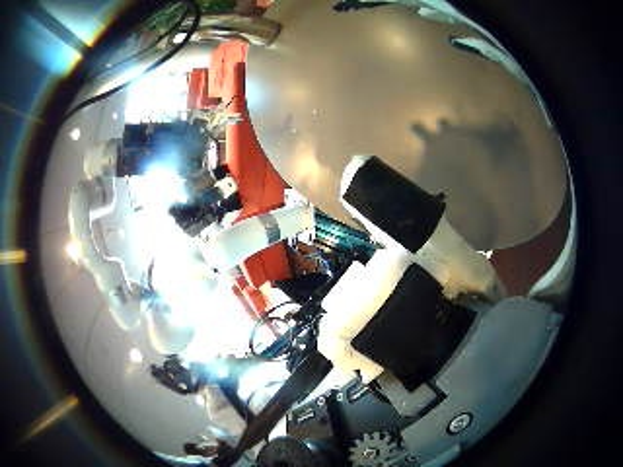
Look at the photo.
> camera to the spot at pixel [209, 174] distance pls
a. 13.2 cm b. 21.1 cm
b
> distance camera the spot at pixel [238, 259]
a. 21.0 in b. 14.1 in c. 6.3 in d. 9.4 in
b
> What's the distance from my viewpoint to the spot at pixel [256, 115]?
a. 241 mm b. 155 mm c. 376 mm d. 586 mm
c
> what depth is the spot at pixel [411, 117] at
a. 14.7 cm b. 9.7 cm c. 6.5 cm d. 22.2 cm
a
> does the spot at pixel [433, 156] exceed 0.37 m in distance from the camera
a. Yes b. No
b
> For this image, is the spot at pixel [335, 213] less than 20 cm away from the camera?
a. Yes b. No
b
